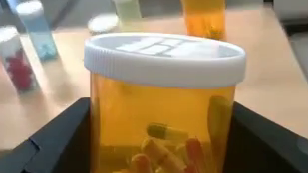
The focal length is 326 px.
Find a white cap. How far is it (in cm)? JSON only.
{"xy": [163, 56], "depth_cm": 7.3}
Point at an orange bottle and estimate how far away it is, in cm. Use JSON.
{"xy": [160, 143], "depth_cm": 7.9}
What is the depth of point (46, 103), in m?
0.304
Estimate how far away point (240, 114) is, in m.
0.089
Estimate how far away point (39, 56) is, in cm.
36.3
